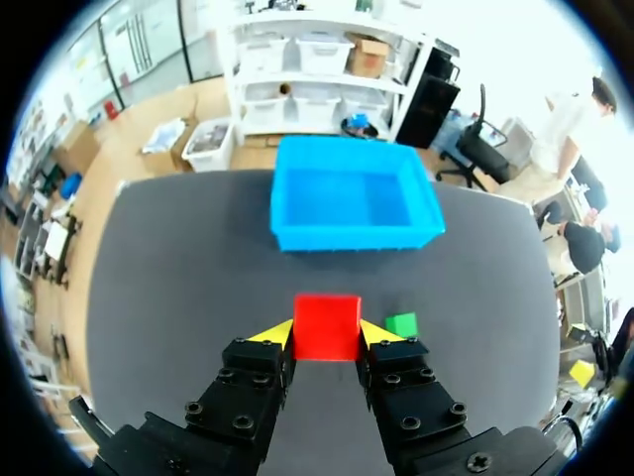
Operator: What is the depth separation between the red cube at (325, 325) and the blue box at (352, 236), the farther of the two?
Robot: by 15.5 centimetres
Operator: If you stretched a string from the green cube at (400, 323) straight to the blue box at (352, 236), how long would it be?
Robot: The distance is about 12.8 centimetres.
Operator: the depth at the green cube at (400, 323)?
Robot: Somewhere near 23.9 centimetres.
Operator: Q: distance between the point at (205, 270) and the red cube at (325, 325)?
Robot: Best guess: 23.5 centimetres.
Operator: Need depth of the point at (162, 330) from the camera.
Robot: Estimated at 21.2 centimetres.
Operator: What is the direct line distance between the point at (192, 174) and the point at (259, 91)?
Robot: Looks like 119.4 centimetres.
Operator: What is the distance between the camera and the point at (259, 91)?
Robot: Somewhere near 109.7 centimetres.
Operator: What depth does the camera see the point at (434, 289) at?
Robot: It's 29.4 centimetres away.
